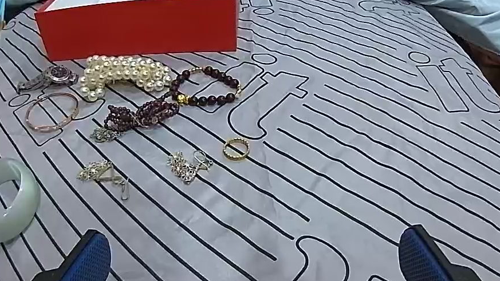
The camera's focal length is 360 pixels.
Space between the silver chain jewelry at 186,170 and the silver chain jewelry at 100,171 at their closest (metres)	0.034 meters
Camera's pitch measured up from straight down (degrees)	44 degrees
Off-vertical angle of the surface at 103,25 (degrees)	1 degree
